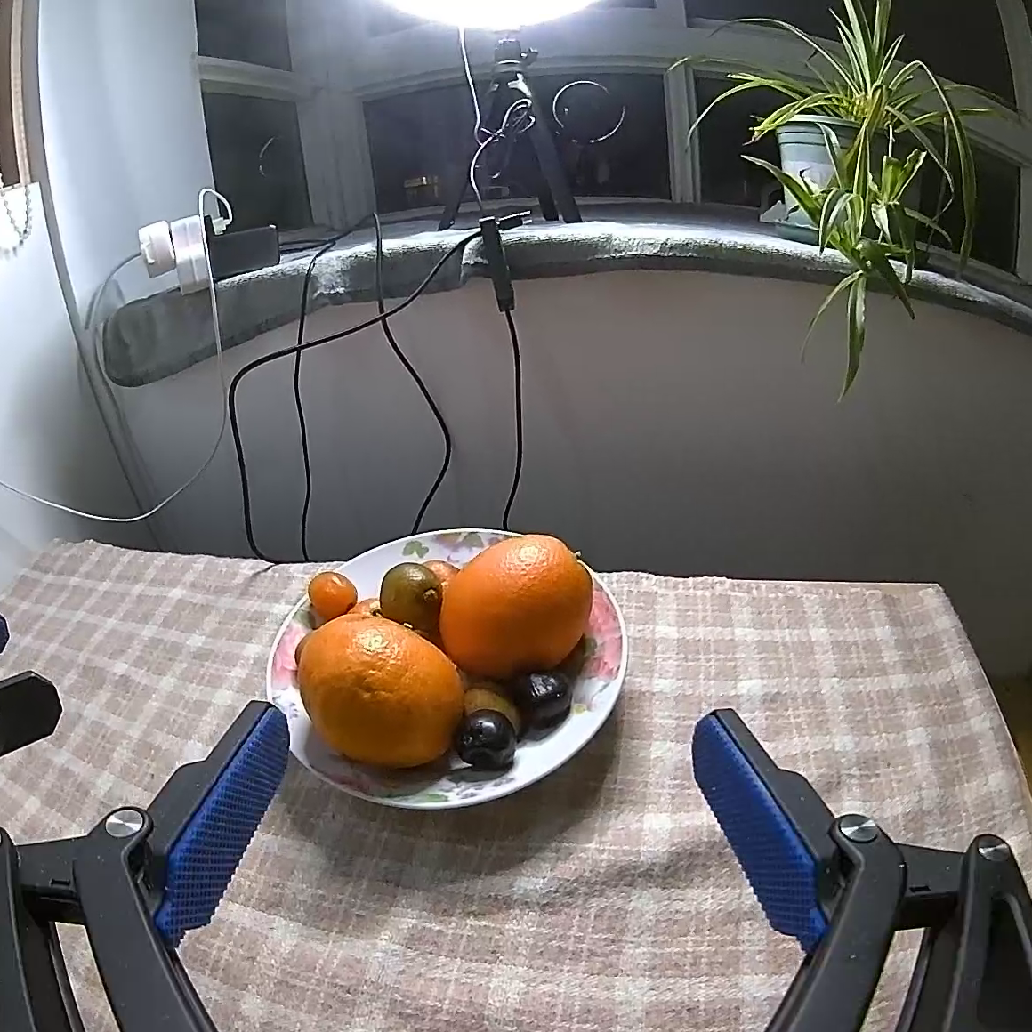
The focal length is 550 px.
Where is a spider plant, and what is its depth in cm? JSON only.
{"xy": [865, 179], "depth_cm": 18.8}
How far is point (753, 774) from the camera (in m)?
0.084
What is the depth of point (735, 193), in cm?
79.6
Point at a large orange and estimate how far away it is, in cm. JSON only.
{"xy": [381, 695], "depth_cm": 19.5}
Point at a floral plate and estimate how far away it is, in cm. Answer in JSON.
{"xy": [590, 712], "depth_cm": 22.5}
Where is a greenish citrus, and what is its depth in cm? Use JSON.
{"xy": [412, 593], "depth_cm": 25.4}
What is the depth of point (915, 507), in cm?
38.0
